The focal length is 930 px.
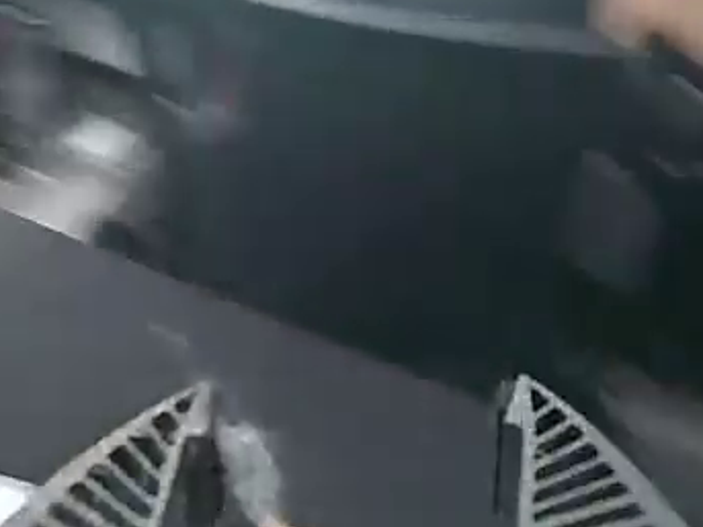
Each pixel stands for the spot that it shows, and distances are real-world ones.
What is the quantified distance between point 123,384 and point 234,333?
0.077 metres

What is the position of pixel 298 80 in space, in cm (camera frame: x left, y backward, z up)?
(3.9, -68.4, 13.5)

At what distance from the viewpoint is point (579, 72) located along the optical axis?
2.134ft

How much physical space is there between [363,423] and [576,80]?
298 millimetres

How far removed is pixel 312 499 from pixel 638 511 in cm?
37.6

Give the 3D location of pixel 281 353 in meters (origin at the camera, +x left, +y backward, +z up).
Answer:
(0.041, -0.551, -0.053)

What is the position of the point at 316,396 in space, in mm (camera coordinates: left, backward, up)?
(20, -523, -75)

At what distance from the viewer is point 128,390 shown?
1.683ft

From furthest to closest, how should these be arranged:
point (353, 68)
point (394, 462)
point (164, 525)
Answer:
point (353, 68) > point (394, 462) > point (164, 525)

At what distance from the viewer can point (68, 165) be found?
6.821 ft

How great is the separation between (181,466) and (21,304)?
49.2 cm

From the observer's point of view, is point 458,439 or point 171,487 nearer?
point 171,487

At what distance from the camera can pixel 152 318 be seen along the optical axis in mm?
567

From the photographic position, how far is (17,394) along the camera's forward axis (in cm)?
50.2

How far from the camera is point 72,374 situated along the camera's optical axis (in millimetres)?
520

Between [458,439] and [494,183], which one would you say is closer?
[458,439]

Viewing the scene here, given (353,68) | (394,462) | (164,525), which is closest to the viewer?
(164,525)

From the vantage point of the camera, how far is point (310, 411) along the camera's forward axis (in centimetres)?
51.3

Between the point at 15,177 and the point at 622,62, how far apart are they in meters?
1.649

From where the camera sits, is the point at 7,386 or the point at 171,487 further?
the point at 7,386

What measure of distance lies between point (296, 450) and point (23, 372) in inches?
6.34

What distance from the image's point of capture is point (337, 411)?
1.690 ft

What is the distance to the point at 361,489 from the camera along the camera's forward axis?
47.0 centimetres
